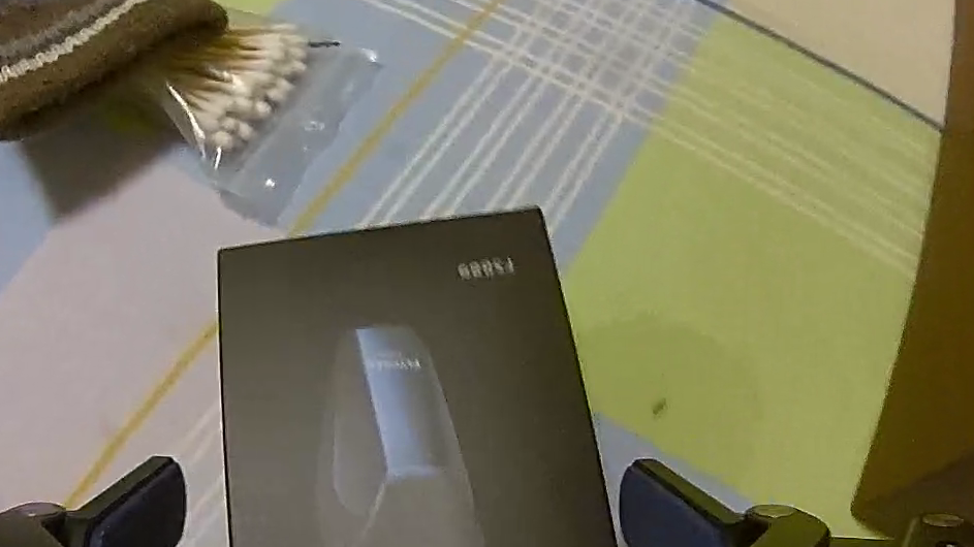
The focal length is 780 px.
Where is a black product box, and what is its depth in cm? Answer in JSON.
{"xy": [418, 517], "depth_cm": 13.1}
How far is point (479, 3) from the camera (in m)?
0.276
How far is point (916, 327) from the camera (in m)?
0.198
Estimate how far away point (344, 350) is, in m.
0.152
